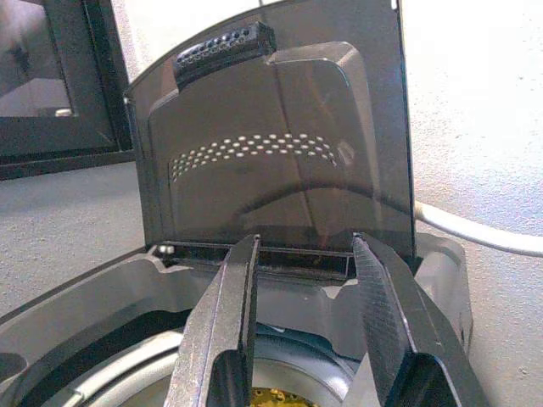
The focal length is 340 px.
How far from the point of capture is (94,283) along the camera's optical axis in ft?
1.551

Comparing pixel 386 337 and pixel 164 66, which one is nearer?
pixel 386 337

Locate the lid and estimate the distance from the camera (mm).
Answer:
(281, 153), 402 mm

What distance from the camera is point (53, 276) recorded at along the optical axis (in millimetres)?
697

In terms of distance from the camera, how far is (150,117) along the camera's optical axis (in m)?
0.499

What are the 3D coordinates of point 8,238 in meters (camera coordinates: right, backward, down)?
(-0.484, -0.628, 0.071)

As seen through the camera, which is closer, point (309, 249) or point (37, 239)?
point (309, 249)

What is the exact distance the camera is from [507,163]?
438 mm

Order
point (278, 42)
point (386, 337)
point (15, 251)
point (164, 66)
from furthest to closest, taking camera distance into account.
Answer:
point (15, 251) → point (164, 66) → point (278, 42) → point (386, 337)

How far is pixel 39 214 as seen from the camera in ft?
2.227

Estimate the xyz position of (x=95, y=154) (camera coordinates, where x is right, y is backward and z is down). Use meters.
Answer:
(-0.424, -0.822, -0.109)

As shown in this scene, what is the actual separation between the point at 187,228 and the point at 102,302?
0.154 m

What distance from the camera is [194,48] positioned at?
40.1 cm

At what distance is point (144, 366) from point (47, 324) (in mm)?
134

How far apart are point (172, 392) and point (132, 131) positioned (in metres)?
0.526

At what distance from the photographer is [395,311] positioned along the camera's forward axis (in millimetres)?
76

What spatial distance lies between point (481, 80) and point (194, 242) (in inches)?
17.49

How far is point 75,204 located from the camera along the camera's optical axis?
748mm
